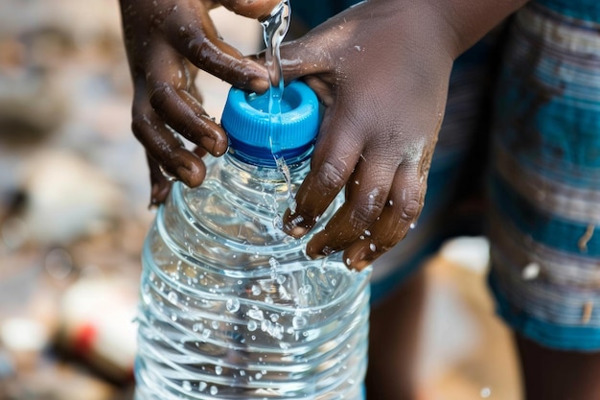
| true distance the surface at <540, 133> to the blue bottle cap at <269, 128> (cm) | 20 |
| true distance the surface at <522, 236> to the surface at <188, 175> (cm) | 23 |
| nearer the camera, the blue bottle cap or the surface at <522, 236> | blue bottle cap |
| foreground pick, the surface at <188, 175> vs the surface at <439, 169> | surface at <188, 175> |
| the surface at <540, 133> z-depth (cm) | 66 |
